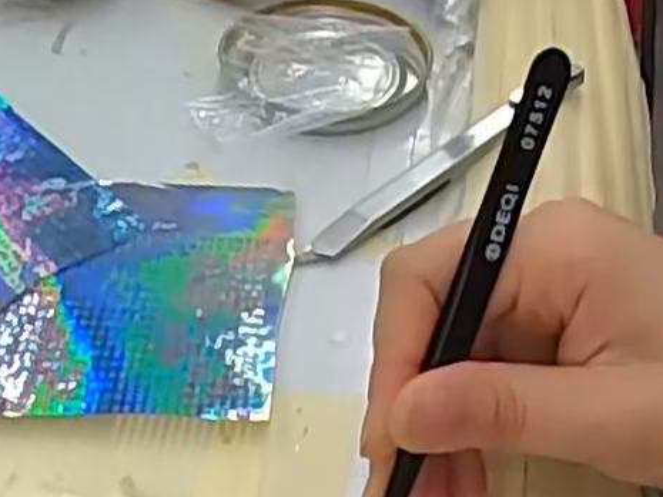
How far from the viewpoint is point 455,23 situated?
434 mm

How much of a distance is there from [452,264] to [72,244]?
0.468 feet

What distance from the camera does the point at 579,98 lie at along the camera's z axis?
383 mm

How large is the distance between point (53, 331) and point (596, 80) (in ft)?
0.716

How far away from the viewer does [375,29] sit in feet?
1.341

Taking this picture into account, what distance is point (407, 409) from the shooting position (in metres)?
0.217

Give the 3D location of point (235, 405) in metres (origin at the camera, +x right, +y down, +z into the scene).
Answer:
(-0.026, 0.043, 0.278)

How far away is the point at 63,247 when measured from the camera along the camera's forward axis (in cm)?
32.2

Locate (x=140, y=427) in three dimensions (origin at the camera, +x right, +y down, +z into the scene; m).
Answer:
(-0.051, 0.049, 0.272)

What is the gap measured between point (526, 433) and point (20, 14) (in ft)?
0.970

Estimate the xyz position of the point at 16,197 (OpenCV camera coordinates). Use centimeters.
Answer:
(-10.2, -1.6, 33.5)

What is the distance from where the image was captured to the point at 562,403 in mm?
226

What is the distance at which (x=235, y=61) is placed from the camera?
0.386 m

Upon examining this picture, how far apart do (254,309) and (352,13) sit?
6.30 inches

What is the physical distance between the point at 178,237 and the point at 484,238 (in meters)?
0.130

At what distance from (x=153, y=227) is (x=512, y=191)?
14.3 cm

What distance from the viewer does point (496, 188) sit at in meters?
0.228

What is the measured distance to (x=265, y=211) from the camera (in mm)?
342
